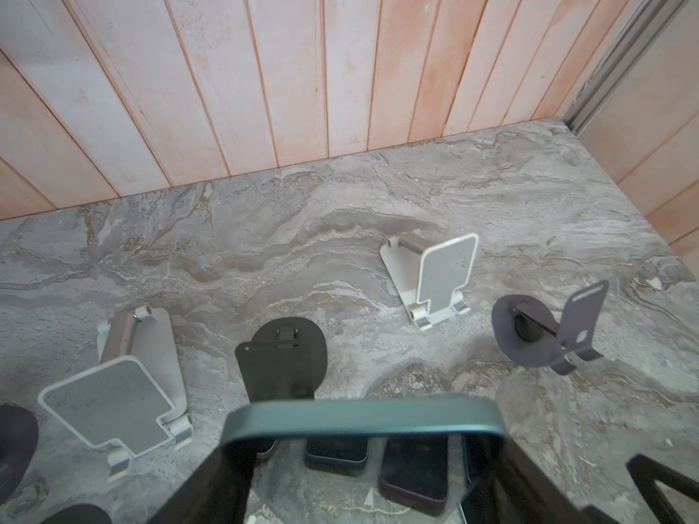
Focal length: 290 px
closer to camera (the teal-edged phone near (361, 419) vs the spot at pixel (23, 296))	teal-edged phone near (361, 419)
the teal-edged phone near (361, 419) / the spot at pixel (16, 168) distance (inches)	19
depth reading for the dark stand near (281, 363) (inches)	9
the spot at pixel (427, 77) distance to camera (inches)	16
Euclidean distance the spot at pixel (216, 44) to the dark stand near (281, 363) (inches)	12
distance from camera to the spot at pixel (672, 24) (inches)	16
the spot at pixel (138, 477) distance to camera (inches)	10
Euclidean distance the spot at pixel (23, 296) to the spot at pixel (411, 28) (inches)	20
